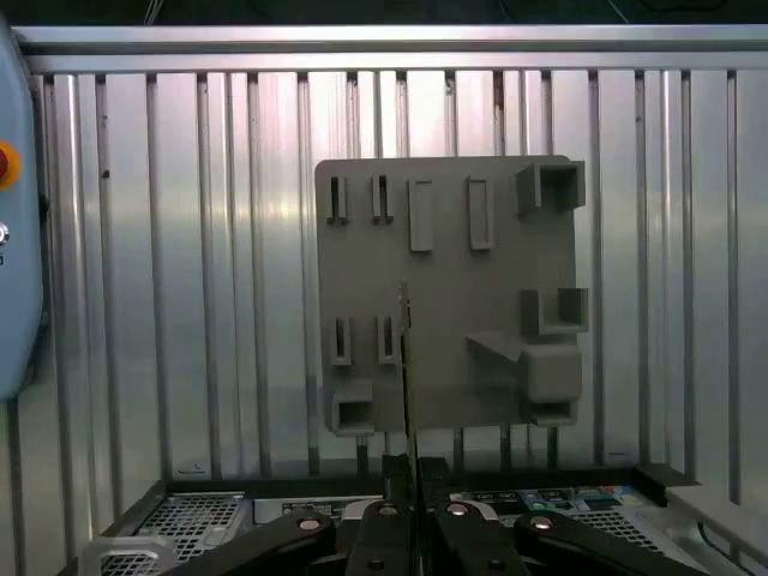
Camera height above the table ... 0.385 meters
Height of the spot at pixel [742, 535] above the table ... 0.121 meters
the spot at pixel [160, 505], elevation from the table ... 0.021 meters
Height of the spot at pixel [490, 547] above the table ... 0.294 meters
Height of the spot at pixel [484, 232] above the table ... 0.017 meters
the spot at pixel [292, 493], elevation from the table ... 0.016 meters
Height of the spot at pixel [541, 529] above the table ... 0.285 meters
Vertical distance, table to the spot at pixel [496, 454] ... 0.000 meters
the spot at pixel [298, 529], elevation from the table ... 0.285 meters
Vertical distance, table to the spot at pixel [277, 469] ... 0.000 meters
